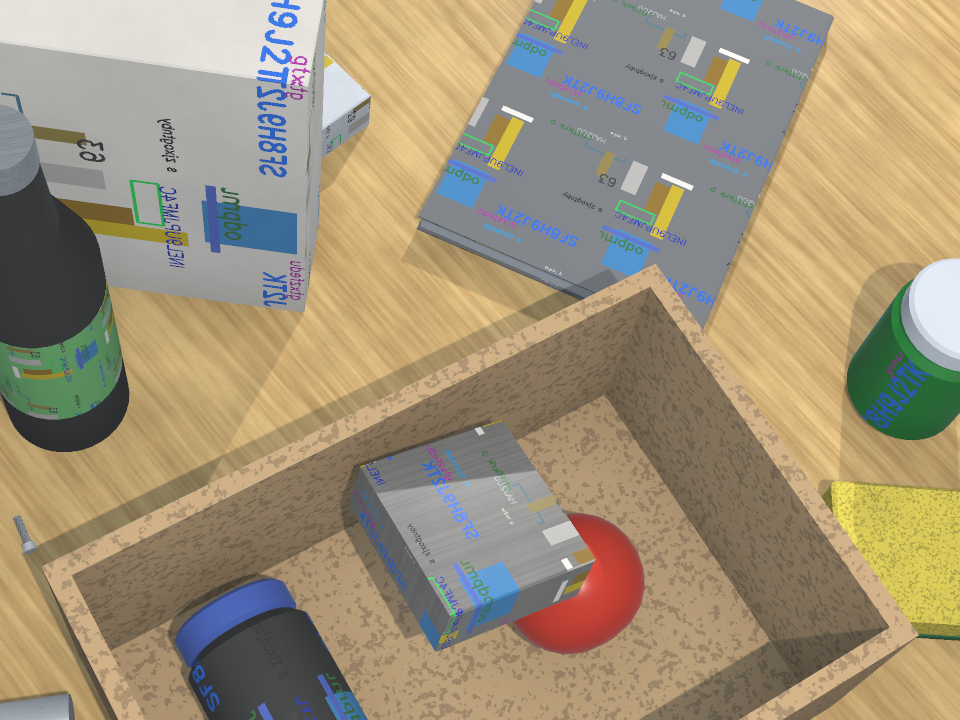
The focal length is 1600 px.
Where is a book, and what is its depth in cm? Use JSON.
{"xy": [627, 141], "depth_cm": 89.1}
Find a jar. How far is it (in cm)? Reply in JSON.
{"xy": [262, 659], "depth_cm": 69.1}
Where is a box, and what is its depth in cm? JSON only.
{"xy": [469, 533], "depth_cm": 68.4}
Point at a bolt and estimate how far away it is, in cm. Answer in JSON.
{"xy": [24, 536], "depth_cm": 76.4}
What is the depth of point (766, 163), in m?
0.89
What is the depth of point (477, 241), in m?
0.85
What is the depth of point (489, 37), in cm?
92.9
